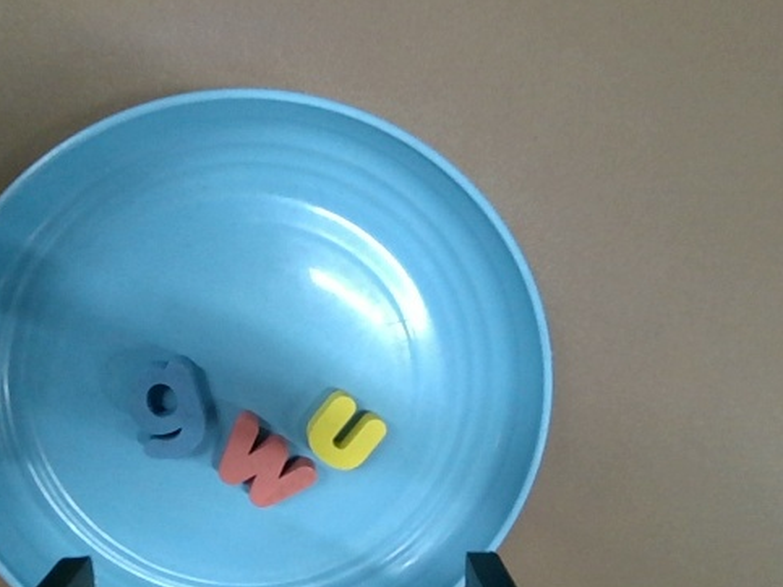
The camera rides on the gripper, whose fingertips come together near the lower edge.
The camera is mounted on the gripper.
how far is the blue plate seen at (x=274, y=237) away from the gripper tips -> 4 in
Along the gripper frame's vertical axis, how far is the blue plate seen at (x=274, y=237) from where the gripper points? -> up by 3 in
